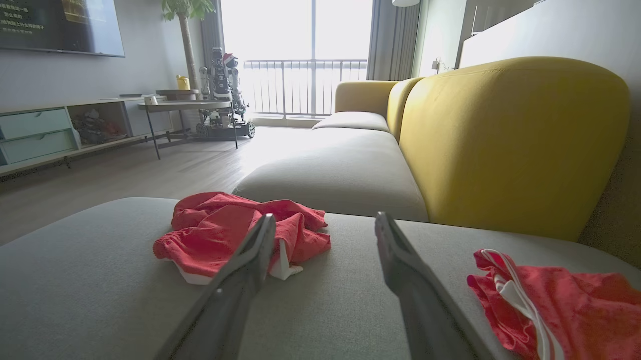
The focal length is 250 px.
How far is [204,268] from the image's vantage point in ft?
0.95

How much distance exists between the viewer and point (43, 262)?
0.34m

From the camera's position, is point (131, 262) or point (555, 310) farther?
point (131, 262)

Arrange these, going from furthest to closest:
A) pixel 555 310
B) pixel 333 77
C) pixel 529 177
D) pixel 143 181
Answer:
pixel 333 77 > pixel 143 181 > pixel 529 177 > pixel 555 310

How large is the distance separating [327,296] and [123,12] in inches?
128.06

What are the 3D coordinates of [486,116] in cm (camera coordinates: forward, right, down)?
(48.8, 32.7, -12.8)

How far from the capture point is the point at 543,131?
45.4cm

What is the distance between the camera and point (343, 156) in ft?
3.02

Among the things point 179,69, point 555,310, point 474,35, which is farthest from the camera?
point 179,69

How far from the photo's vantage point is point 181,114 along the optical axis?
2702 millimetres

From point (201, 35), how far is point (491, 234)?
3936 mm

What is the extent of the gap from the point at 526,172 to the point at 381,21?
126.09 inches

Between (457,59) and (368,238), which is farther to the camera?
(457,59)

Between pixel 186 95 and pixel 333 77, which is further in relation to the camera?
pixel 333 77

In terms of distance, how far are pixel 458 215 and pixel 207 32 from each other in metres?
3.91

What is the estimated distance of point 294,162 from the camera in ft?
2.83

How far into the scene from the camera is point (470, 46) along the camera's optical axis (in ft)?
4.42

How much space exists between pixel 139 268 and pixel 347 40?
3.61 metres

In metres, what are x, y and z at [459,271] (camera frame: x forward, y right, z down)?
(0.330, 0.184, 0.121)

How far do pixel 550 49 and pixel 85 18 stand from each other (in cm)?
303.2

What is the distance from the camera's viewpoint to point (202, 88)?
9.986ft

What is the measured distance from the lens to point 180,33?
2.93 meters

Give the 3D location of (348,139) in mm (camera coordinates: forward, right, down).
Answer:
(1204, 132, -197)
